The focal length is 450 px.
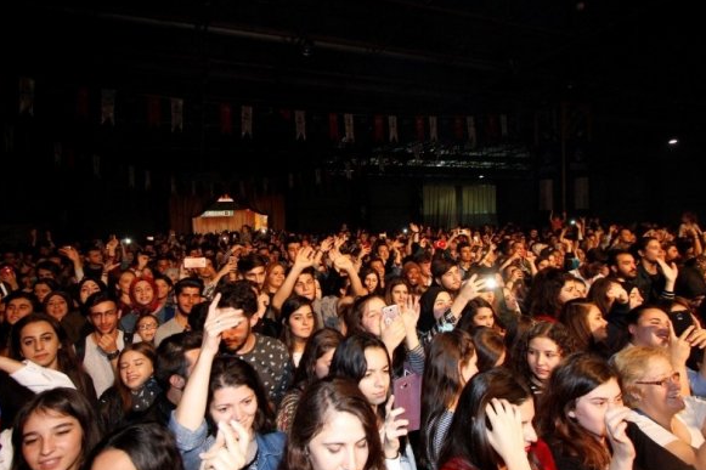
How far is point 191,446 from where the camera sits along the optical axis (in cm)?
197

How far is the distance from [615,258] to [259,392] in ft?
17.0

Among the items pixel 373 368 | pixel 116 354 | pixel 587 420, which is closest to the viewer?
pixel 587 420

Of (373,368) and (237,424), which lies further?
(373,368)

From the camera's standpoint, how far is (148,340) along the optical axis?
154 inches

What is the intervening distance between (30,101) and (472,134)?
9.34 metres

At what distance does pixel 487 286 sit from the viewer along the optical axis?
14.0ft

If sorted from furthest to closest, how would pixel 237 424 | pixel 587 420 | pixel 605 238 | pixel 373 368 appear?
1. pixel 605 238
2. pixel 373 368
3. pixel 587 420
4. pixel 237 424

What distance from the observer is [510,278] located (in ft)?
19.3

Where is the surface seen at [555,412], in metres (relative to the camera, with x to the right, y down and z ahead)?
(0.96, 0.84, 2.09)

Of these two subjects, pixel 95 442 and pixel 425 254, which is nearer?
pixel 95 442

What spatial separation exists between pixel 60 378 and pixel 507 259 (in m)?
5.78

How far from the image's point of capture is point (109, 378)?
3.62 m

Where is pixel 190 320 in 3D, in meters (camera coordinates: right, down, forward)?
(-1.30, 0.68, 3.67)

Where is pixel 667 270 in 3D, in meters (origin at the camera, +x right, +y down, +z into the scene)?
(3.45, 0.39, 4.83)

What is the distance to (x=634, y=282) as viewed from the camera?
5.40m

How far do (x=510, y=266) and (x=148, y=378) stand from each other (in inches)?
192

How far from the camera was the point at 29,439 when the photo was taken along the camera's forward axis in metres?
1.87

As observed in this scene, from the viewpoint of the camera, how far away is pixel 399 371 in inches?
133

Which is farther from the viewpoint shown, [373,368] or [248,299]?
[248,299]

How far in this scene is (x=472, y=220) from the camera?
26.6 metres

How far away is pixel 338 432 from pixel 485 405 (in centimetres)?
57

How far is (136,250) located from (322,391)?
39.7 ft
